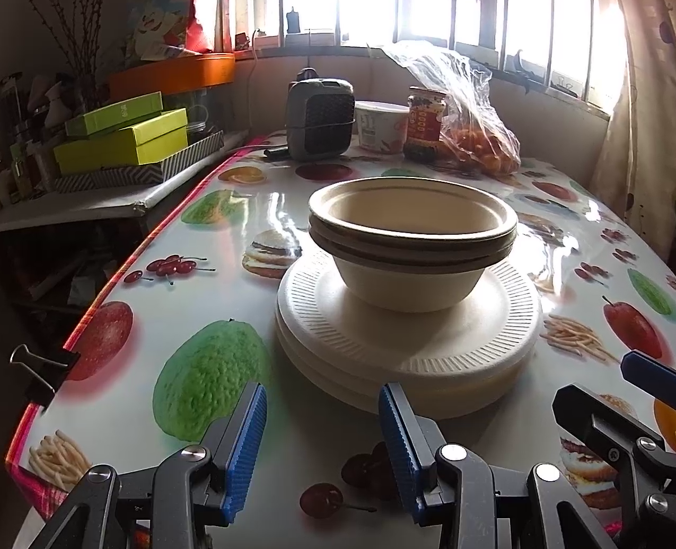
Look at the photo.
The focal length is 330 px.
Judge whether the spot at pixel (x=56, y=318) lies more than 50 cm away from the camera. yes
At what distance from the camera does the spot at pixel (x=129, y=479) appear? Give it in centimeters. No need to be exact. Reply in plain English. The spot at pixel (x=129, y=479) lies at roughly 6 cm from the camera.
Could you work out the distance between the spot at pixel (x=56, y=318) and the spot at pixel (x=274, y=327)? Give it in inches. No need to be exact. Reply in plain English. A string stretched from the spot at pixel (x=56, y=318) to the spot at pixel (x=274, y=327) would measure 36 in.
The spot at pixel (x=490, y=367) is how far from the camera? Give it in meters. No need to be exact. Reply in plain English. From where the picture was taken, the spot at pixel (x=490, y=367) is about 0.14 m away.
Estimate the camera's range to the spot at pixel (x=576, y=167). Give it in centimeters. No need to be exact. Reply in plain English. In this image, the depth of the spot at pixel (x=576, y=167) is roughly 72 cm.
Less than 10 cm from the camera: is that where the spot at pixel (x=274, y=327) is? no
